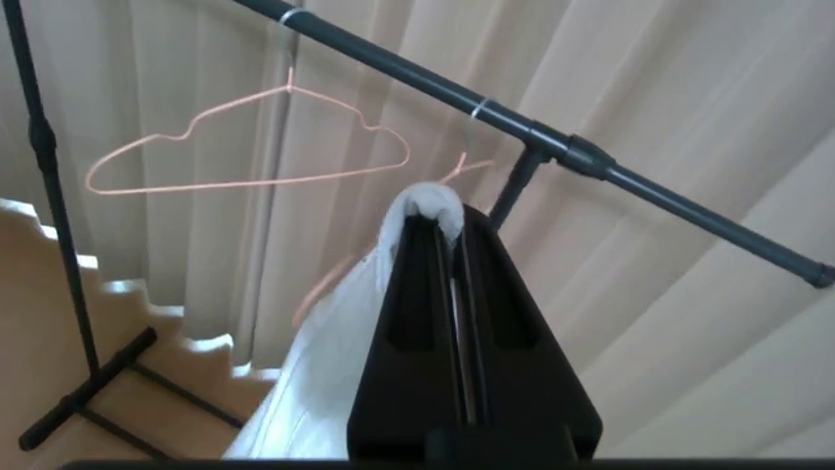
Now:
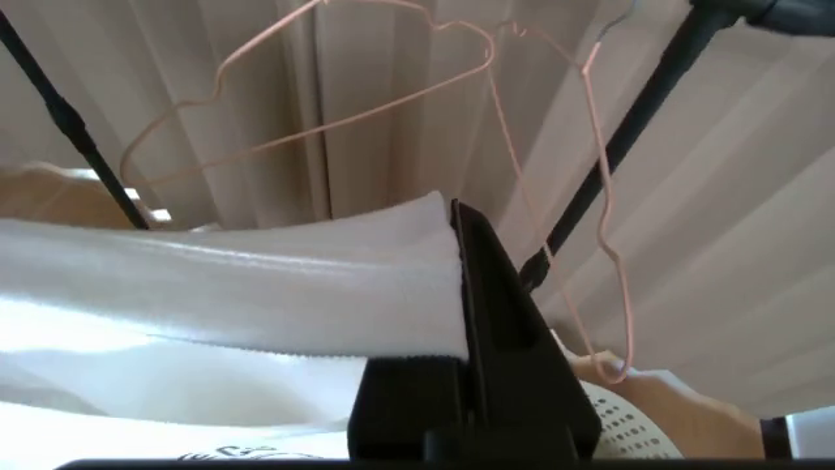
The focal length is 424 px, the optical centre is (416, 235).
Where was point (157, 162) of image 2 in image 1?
[108, 196]
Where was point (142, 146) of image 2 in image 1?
[99, 179]
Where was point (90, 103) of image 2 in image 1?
[63, 130]
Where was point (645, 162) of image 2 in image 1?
[538, 271]
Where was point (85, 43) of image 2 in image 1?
[81, 79]
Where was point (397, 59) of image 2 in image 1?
[348, 148]
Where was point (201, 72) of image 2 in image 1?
[179, 124]
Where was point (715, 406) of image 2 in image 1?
out of view
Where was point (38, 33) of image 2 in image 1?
[41, 62]
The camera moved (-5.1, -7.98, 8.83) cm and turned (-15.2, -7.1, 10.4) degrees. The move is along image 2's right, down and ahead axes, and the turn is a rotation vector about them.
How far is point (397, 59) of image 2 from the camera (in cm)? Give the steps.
Same point in image 1: (348, 148)
Lens distortion: small
Without the rotation = (348, 148) rotated by (15.2, 7.1, -10.4) degrees = (371, 34)
Disparity in x = 371 - 397 = -26 px
Pixels from centre = 371 - 416 = -45 px
Depth = (focal length * move right - pixels from centre * move ahead) / disparity = (424 * (-5.1) - (-45) * 8.83) / (-26) = (-2162.4 - (-397.35)) / (-26) = -1765.05 / (-26) = 67.9 cm
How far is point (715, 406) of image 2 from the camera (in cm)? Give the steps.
Same point in image 1: out of view, so can't triangulate
Depth: about 136.8 cm
